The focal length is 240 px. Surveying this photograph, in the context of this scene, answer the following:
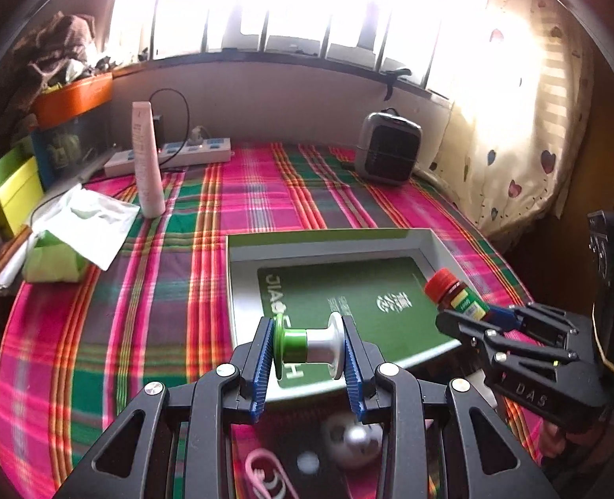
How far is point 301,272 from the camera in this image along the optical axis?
23.7cm

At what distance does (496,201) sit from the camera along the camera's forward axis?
47.8 cm

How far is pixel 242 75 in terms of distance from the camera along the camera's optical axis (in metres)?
0.433

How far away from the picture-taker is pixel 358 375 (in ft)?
0.241

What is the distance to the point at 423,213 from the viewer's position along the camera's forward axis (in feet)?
1.277

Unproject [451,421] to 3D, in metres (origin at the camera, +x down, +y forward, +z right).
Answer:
(0.050, 0.049, 0.043)

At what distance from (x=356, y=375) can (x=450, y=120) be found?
679 mm

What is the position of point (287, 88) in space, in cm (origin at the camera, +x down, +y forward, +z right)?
(-36.8, 46.7, -4.4)

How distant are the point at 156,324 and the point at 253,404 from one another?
0.151 m

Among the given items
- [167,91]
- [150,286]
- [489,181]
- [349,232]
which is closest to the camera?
[150,286]

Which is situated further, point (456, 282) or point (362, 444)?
point (456, 282)

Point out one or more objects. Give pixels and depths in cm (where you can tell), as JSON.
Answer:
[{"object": "plaid cloth", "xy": [147, 300], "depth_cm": 18.2}, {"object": "power strip", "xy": [182, 156], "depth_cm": 37.0}, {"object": "shallow white box", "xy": [325, 245], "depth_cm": 24.8}, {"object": "small soccer ball", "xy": [352, 438], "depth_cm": 11.4}, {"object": "pink clip", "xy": [266, 478]}, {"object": "grey heater", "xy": [388, 148], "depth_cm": 39.4}]

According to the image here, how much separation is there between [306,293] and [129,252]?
0.199 metres

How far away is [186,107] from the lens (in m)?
0.447

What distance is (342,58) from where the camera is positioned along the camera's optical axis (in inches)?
17.45

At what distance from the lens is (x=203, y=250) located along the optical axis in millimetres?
238

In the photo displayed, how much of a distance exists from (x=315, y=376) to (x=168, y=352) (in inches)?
4.50

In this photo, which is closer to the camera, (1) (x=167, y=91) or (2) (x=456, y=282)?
(2) (x=456, y=282)
